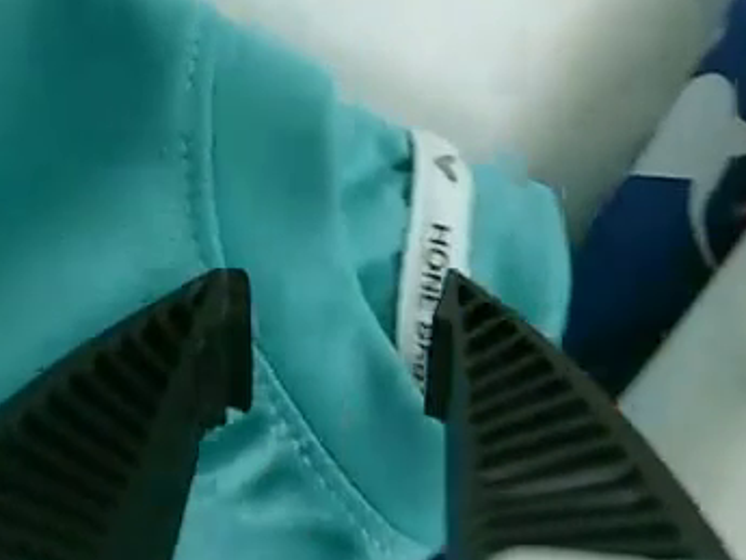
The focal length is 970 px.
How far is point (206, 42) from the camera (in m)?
0.15
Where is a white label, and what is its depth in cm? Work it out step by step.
Position in the image: (442, 184)
Endpoints: (405, 259), (468, 264)
Size in the image = √((468 − 405)² + (264 − 259)²) = 63 px
Actual size ≈ 1.1 cm
Distance = focal length × actual size / size in the image = 970 × 1.1 / 63 = 16.9 cm
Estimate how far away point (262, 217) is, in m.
0.15
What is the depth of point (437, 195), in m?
0.16
